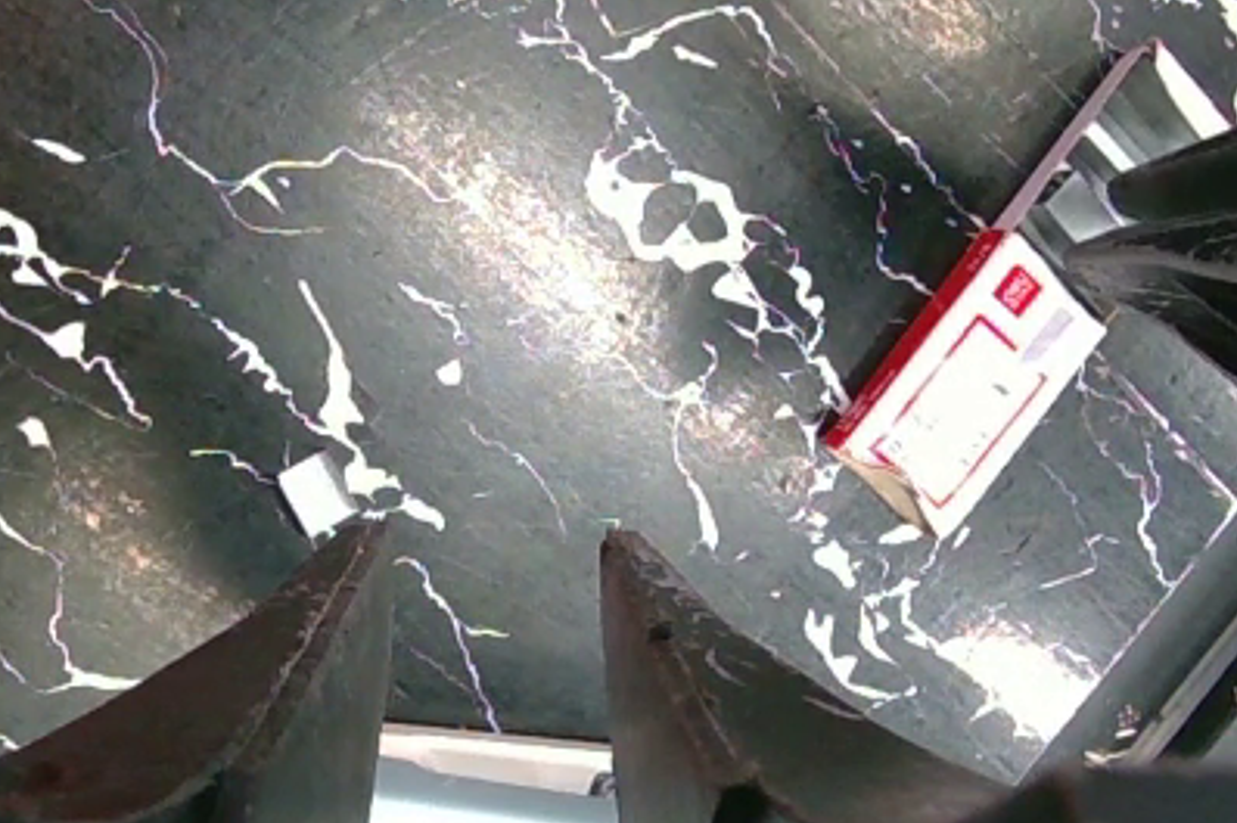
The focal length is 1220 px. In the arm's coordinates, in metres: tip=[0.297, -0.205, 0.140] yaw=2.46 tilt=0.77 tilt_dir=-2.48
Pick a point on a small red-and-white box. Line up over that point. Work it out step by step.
Small red-and-white box: pixel (971, 380)
Going straight down, the gripper lands at: (371, 418)
Offset right in the image ≈ 0.145 m
Offset up in the image ≈ 0.009 m
Image right, in the arm's axes = (cos(yaw), sin(yaw)) = (cos(2.46), sin(2.46)) = (-0.777, 0.630)
Image up, in the arm's axes = (-sin(yaw), cos(yaw)) = (-0.630, -0.777)
Move = offset right · image right + offset up · image up = 0.145 · (-0.777, 0.630) + 0.009 · (-0.630, -0.777) = (-0.118, 0.084) m
Target = tip + move = (0.297, -0.205) + (-0.118, 0.084) = (0.179, -0.121) m
Distance to move = √((-0.118)² + 0.084²) = 0.145 m
Lined up before moving (within 0.02 m)? 0.145 ≥ 0.02, so no
